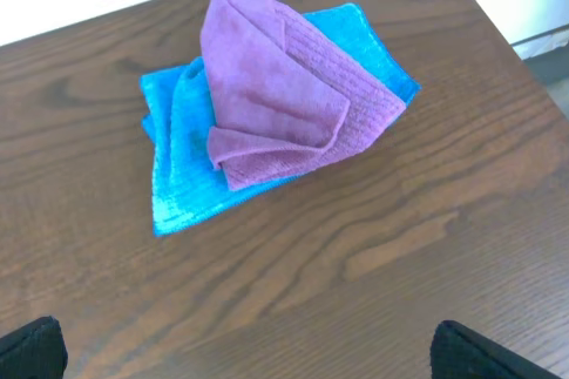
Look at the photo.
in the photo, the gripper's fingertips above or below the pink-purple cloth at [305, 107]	Below.
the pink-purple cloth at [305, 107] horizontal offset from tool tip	Right: 5 cm.
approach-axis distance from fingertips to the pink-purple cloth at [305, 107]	25 cm.
